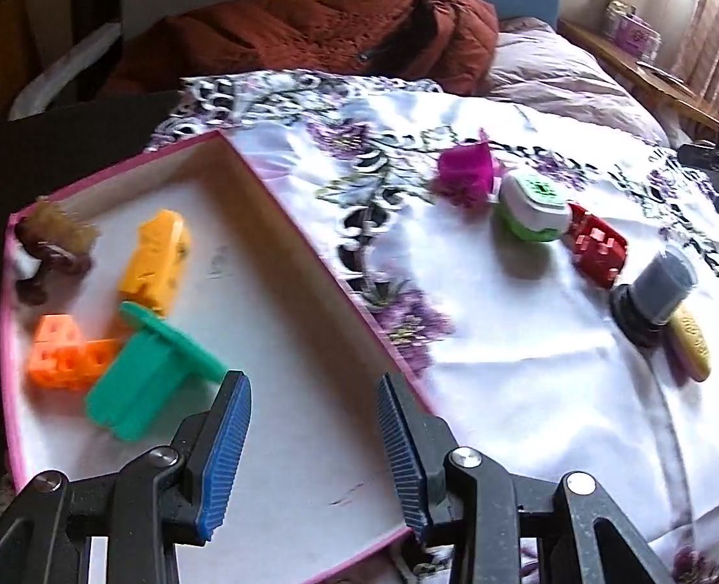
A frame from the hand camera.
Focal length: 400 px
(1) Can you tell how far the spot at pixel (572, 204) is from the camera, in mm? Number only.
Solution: 307
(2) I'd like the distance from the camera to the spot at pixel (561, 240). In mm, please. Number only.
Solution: 308
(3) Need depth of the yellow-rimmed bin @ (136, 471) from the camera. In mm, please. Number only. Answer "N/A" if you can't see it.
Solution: N/A
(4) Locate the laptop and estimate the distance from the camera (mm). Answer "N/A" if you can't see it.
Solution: N/A
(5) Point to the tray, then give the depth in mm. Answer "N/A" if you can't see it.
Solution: (13, 342), 170 millimetres
